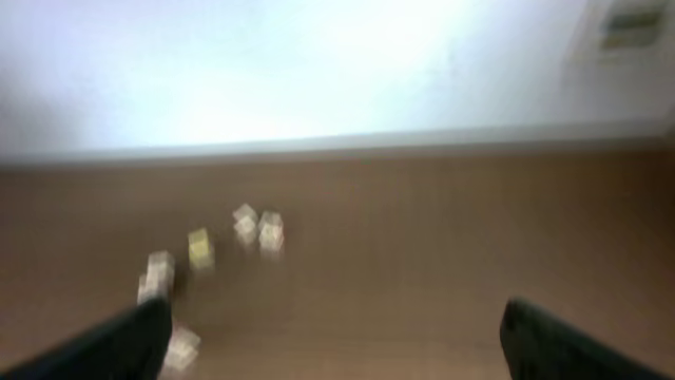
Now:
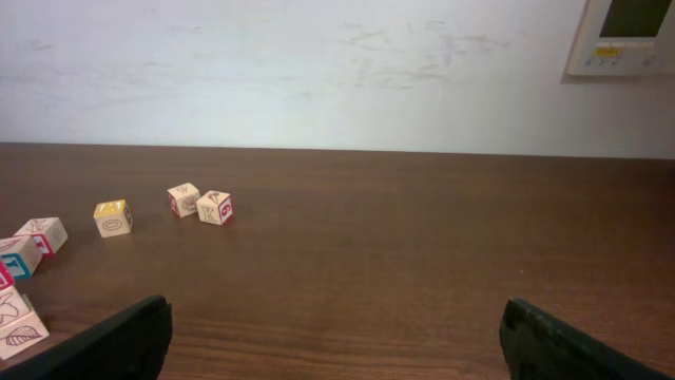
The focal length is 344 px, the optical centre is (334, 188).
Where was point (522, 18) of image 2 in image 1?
[528, 18]
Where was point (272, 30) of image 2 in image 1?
[287, 53]
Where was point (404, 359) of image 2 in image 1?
[420, 356]
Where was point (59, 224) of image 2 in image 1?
[168, 265]
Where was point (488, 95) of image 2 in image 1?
[494, 87]
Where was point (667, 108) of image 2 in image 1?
[668, 80]
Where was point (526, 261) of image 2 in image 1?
[510, 265]
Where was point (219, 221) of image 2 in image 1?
[275, 245]
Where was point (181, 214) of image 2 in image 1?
[248, 240]
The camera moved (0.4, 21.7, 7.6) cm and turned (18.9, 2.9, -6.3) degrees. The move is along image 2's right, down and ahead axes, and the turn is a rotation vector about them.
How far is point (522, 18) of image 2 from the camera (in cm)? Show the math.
Same point in image 1: (528, 18)
Lens distortion: small
Corrected for the turn = (528, 18) rotated by (-18.9, -2.9, 6.3) degrees = (500, 164)
Shift in y = 164 − 18 = 146 px
Pixels from centre = 164 − 188 = -24 px
Depth = (focal length × move down − pixels from centre × move ahead) / shift = (344 × 21.7 − (-24) × 7.6) / 146 = (7464.8 − (-182.4)) / 146 = 7647.2 / 146 = 52.4 cm
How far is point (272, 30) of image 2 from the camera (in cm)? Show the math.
Same point in image 1: (287, 53)
Lens distortion: small
Corrected for the turn = (287, 53) rotated by (-18.9, -2.9, 6.3) degrees = (281, 167)
Shift in y = 167 − 30 = 137 px
Pixels from centre = 167 − 188 = -21 px
Depth = (focal length × move down − pixels from centre × move ahead) / shift = (344 × 21.7 − (-21) × 7.6) / 137 = (7464.8 − (-159.6)) / 137 = 7624.4 / 137 = 55.7 cm
